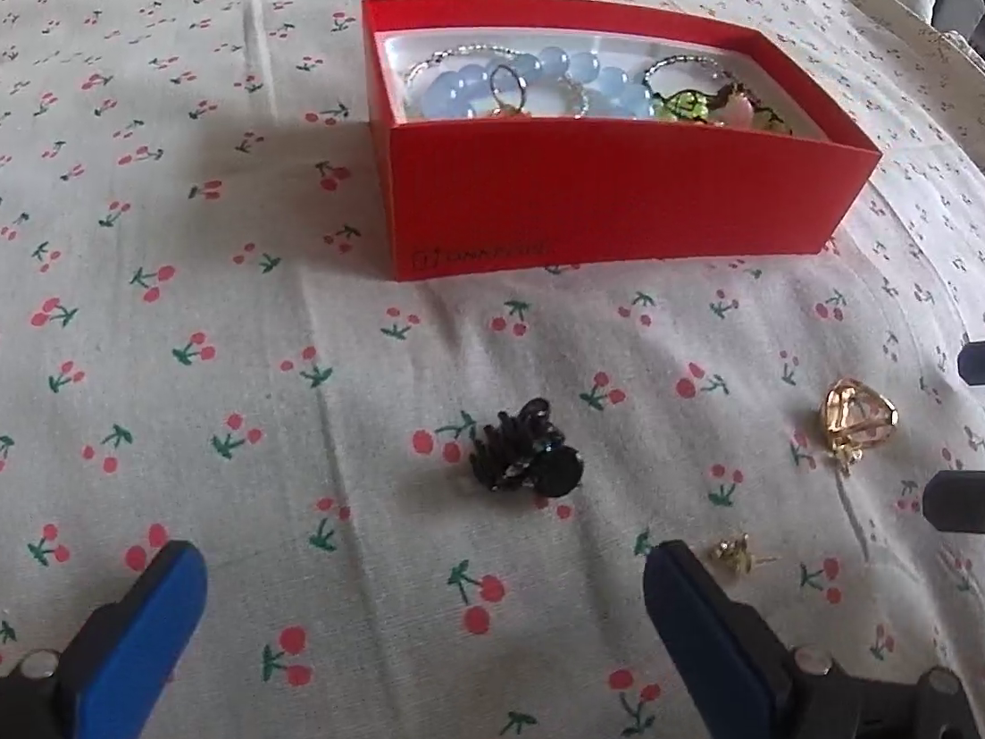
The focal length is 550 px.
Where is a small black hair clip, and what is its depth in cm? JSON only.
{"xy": [521, 452], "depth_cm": 12.4}
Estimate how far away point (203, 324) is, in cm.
14.5
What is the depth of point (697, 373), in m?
0.15
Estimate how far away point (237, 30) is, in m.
0.23
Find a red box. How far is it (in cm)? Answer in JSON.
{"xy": [487, 194], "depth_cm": 14.0}
